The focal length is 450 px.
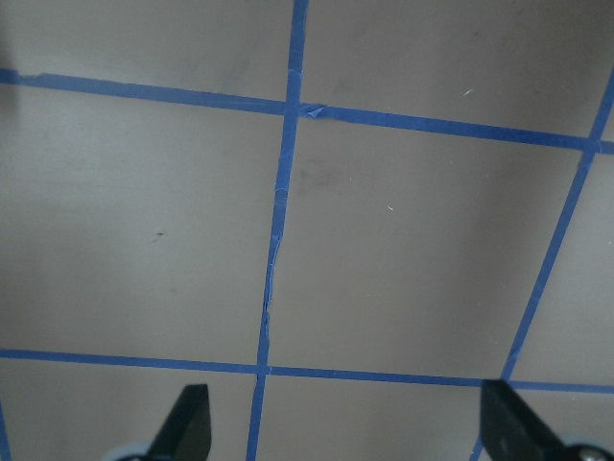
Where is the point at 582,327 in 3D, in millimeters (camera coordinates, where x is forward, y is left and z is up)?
(411, -255, -88)

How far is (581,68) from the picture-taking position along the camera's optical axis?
0.320m

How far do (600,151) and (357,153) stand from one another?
19.1cm

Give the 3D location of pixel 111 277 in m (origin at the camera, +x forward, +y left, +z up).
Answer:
(0.364, 0.161, -0.037)

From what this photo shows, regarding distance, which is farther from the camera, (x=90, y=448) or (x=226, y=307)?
(x=90, y=448)

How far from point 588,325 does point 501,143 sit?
8.01 inches

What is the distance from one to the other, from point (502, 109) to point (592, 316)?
0.219 meters

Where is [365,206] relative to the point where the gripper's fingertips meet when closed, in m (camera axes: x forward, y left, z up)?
(0.192, -0.033, 0.078)

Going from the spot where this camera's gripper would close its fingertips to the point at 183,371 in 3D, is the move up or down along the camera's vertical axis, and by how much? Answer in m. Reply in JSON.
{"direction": "down", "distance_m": 0.069}

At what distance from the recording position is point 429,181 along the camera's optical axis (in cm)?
34.7

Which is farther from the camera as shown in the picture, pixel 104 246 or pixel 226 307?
pixel 226 307

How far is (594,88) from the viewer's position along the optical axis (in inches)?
12.83

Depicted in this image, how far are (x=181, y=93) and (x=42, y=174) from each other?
12.2 cm

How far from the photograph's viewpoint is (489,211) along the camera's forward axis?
1.182 ft

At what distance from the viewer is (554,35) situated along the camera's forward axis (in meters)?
0.310

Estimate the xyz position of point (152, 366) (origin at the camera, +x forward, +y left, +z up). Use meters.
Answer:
(0.402, 0.141, -0.121)

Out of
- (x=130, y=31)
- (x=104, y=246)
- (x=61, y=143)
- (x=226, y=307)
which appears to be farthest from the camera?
(x=226, y=307)

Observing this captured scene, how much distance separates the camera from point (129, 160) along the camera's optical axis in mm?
328

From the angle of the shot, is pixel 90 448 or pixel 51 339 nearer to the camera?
pixel 51 339

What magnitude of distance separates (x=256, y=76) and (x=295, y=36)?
3.7 centimetres

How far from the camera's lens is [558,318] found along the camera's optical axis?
0.406 m

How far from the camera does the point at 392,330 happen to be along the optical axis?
40.1 centimetres

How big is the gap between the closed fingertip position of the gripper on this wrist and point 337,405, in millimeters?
294

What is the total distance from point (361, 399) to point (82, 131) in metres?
0.336

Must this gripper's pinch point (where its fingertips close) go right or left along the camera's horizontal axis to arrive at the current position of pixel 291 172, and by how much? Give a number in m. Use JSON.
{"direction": "left", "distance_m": 0.025}

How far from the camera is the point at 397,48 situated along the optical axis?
30.8 centimetres

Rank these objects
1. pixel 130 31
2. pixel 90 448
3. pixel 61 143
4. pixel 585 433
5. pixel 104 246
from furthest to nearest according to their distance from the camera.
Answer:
pixel 585 433, pixel 90 448, pixel 104 246, pixel 61 143, pixel 130 31
